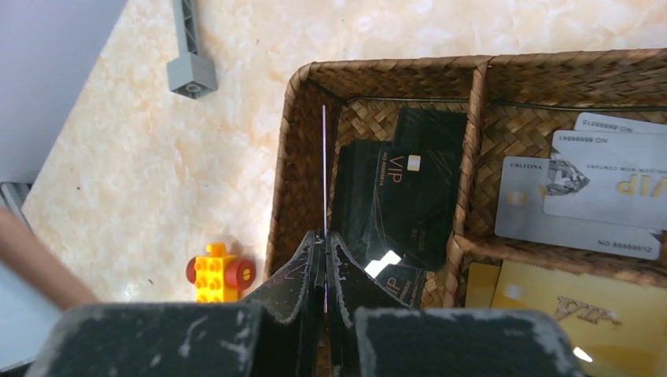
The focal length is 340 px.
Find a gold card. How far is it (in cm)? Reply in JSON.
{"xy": [482, 272], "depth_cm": 23.0}
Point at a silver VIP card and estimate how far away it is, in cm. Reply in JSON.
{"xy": [607, 165], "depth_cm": 20.2}
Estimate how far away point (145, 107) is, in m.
0.385
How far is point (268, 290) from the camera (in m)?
0.084
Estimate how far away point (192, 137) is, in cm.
35.2
